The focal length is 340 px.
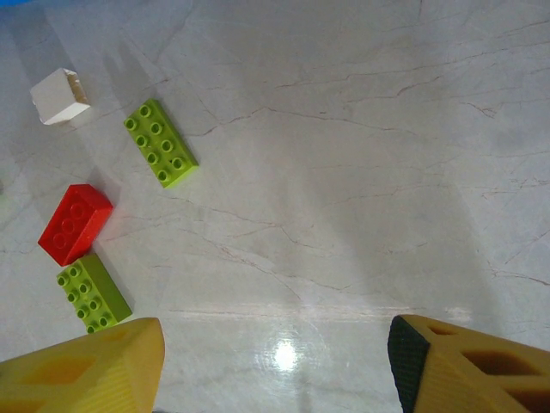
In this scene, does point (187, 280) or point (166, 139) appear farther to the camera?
point (187, 280)

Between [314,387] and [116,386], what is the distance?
22.3cm

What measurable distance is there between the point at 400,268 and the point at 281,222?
8.8cm

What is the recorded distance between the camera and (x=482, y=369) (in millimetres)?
71

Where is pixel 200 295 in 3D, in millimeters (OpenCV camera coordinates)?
(-57, 71, 273)

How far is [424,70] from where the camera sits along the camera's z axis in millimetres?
212

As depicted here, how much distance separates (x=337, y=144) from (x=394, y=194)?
0.168 ft

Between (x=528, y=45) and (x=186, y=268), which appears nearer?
(x=528, y=45)

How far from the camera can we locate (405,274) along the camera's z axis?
0.229 metres

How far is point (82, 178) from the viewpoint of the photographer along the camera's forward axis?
0.958ft

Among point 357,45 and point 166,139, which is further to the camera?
point 166,139

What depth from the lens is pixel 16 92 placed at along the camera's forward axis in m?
0.301

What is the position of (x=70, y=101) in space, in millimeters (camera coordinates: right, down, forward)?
(-160, -85, 268)

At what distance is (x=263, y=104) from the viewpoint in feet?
0.795

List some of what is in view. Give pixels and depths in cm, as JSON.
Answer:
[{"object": "loose green brick", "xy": [161, 143], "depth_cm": 25.6}, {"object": "cream block", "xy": [60, 96], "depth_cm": 27.0}, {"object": "red brick", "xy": [74, 224], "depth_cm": 27.1}]

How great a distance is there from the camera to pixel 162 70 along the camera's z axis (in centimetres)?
26.1

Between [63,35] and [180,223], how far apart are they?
0.617 ft

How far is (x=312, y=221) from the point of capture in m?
0.242
